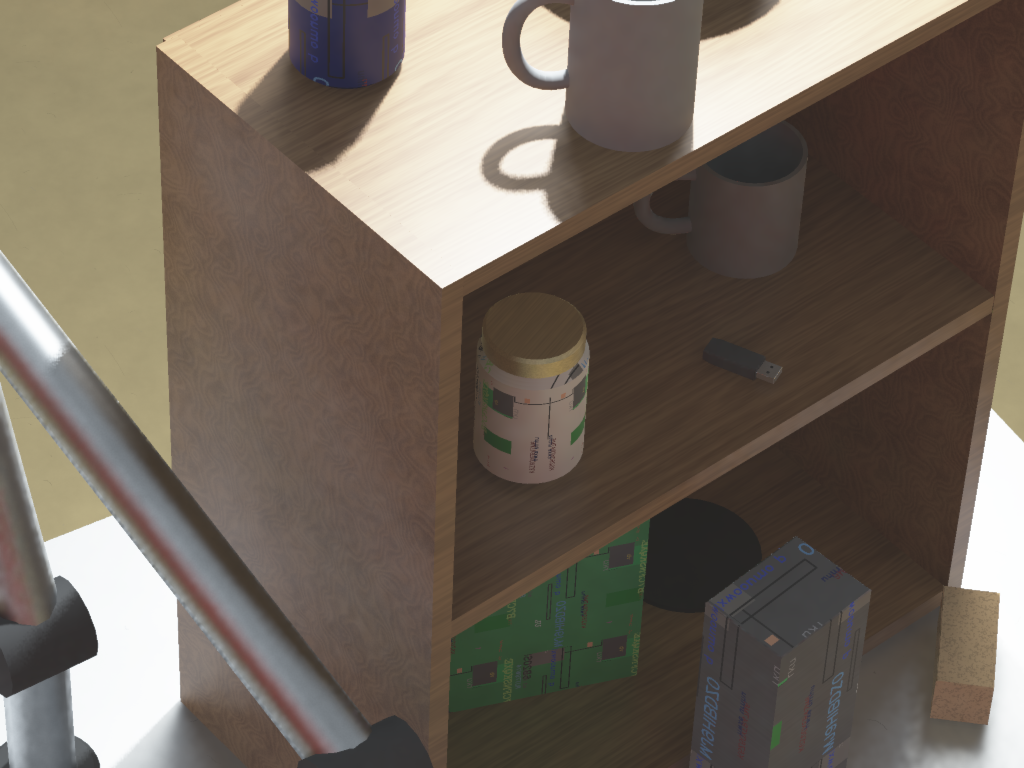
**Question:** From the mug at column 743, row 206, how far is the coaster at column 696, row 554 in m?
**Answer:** ~0.3 m

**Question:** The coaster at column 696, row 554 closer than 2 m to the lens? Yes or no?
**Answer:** no

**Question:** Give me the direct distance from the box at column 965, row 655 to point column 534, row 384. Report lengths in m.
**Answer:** ~0.5 m

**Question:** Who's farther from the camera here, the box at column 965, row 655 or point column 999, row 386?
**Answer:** point column 999, row 386

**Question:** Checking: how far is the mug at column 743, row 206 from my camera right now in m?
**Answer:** ~2.4 m

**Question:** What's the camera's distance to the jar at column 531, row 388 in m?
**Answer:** ~2.3 m

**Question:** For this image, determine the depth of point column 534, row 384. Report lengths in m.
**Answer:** ~2.3 m

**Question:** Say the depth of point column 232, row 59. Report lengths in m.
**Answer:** ~2.2 m

